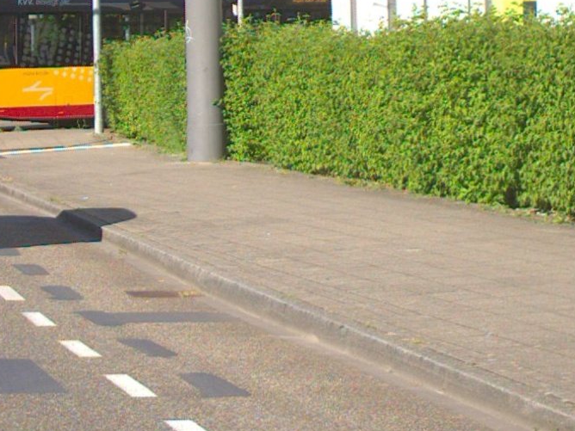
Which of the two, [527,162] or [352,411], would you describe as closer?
[352,411]

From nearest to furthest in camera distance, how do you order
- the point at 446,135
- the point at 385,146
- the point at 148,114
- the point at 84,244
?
the point at 84,244
the point at 446,135
the point at 385,146
the point at 148,114

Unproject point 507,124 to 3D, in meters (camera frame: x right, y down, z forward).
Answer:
(1.86, -0.77, 25.00)

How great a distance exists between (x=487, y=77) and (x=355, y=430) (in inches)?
540

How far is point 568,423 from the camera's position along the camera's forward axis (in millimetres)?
12003

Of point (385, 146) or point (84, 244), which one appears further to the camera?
point (385, 146)

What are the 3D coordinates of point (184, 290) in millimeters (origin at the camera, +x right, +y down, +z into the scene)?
(-682, 494, 19544)

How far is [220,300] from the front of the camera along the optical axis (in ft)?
61.1

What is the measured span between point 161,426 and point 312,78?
857 inches

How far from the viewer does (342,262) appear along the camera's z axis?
1955cm

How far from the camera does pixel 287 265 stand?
19.5 metres

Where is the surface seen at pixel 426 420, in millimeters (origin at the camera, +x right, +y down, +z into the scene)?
(576, 846, 12333)

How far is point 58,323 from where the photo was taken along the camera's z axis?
16872 mm

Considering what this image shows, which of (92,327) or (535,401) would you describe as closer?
(535,401)

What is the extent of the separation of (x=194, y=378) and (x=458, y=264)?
5.16 metres

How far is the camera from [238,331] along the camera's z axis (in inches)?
646

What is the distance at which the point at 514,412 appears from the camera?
12.8 meters

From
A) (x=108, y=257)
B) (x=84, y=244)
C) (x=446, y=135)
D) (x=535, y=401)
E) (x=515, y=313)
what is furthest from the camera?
(x=446, y=135)

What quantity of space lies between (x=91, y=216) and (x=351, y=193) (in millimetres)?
2418

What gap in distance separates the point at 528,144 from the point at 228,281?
523cm

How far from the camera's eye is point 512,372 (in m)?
13.3

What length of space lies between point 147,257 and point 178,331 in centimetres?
577

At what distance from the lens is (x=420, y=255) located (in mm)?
19725
